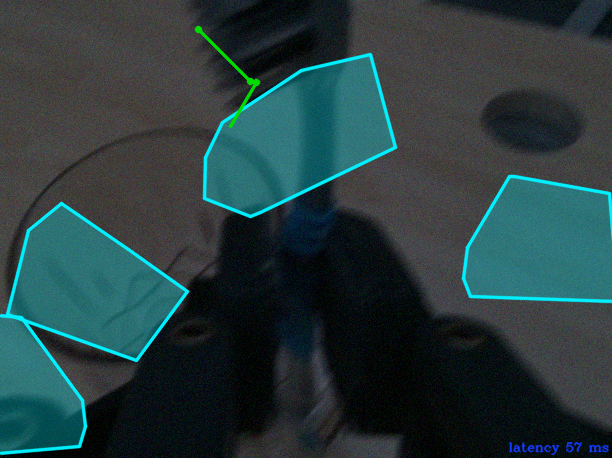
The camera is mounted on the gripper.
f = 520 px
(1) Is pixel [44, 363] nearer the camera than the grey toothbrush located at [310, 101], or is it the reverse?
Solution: The grey toothbrush located at [310, 101].
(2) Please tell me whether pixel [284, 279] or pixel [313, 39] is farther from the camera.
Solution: Pixel [284, 279].
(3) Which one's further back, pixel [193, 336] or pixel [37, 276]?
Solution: Pixel [37, 276].
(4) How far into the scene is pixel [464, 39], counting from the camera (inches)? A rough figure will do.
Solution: Approx. 14 inches.
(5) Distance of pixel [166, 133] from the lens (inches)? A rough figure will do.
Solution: Approx. 6 inches.
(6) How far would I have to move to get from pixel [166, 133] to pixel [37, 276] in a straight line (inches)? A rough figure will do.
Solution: Approx. 2 inches.
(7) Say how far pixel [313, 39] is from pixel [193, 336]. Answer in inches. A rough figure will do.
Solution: Approx. 2 inches.
